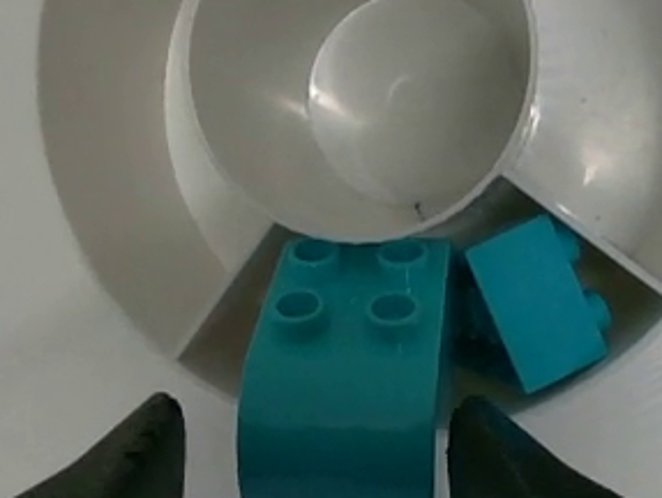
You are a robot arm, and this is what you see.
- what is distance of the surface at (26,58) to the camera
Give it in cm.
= 29.4
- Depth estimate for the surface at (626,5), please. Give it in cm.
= 24.1
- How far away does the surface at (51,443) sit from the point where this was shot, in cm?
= 30.3
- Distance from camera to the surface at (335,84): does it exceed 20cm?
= Yes
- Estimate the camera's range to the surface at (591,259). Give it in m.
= 0.194
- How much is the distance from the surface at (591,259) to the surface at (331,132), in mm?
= 84
